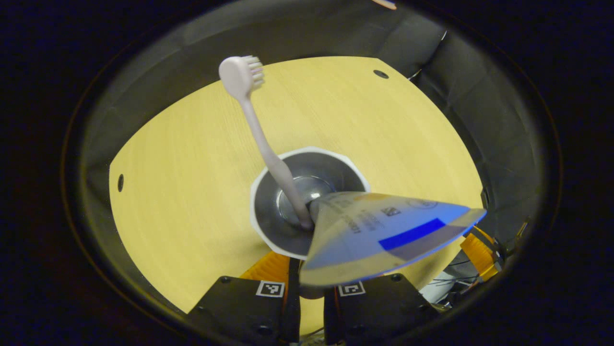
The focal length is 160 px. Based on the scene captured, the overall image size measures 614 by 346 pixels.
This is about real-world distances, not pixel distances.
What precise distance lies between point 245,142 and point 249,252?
0.225 m

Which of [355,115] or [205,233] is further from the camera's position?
[355,115]

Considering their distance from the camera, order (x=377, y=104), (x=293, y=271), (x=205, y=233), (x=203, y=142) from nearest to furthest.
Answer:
(x=293, y=271)
(x=205, y=233)
(x=203, y=142)
(x=377, y=104)

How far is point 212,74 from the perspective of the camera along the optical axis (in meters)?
0.281

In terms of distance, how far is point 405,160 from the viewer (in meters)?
0.284

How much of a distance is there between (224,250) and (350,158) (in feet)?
0.976

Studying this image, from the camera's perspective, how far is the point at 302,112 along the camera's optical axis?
301 mm

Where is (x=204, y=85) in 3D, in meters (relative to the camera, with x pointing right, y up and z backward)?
(-0.304, 0.304, -0.302)

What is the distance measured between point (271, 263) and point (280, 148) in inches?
8.67

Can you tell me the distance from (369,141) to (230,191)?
11.37 inches

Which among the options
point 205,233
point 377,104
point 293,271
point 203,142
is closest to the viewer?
point 293,271

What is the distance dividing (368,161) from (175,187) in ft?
1.306

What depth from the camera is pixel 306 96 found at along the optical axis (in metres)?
0.317

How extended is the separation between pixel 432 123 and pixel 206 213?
64.4 centimetres

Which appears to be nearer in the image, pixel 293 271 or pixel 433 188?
pixel 293 271

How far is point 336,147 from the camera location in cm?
28.0

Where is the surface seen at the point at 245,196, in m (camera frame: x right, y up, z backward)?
(-0.103, -0.040, -0.242)

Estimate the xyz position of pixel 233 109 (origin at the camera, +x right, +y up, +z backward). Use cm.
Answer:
(-16.8, 17.3, -29.4)

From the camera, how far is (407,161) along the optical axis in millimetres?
284

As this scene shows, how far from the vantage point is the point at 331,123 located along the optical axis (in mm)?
297

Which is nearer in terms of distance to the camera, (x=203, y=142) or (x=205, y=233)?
(x=205, y=233)

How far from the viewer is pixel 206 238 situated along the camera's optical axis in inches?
8.35

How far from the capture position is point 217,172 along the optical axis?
0.823ft
